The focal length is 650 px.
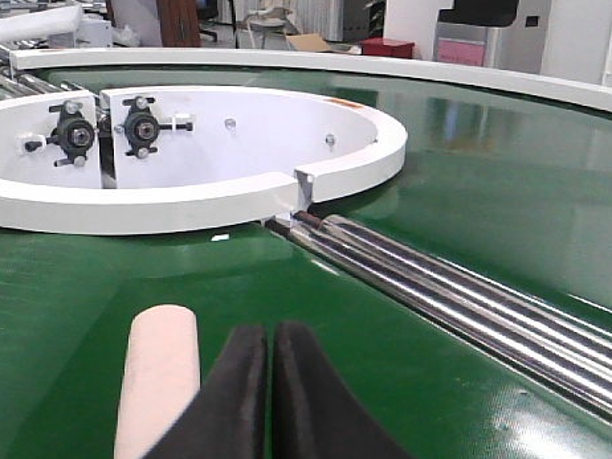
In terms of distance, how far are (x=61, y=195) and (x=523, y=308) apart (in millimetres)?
421

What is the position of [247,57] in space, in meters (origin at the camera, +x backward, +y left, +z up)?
(-1.687, 0.153, 0.449)

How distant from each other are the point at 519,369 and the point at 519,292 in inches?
4.82

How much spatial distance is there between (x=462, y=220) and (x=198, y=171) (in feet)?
1.92

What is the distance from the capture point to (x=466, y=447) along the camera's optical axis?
375mm

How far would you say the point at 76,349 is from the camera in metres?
0.44

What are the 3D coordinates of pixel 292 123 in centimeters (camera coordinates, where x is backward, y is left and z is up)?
(-111.1, 2.3, 18.1)

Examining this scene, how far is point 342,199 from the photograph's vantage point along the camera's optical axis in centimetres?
75.9

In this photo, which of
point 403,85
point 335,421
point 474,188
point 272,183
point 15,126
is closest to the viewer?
point 335,421

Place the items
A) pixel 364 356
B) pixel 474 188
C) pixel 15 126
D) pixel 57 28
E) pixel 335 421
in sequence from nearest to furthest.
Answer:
1. pixel 335 421
2. pixel 364 356
3. pixel 474 188
4. pixel 15 126
5. pixel 57 28

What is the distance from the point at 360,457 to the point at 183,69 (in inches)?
64.09

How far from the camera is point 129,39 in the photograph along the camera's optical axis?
2.17 metres

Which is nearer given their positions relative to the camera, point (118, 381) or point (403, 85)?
point (118, 381)

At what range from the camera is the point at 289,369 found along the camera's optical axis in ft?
0.32

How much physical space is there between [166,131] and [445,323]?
0.76 meters

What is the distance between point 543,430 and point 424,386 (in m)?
0.07

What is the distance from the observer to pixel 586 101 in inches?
50.26

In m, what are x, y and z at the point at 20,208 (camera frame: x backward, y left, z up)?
(-0.603, 0.267, 0.020)

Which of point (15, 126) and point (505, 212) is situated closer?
point (505, 212)

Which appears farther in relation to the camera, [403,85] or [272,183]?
[403,85]

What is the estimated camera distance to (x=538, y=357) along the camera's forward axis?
1.520ft

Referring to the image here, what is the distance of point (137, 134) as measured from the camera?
1.10 meters

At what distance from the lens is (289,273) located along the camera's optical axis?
1.862 feet
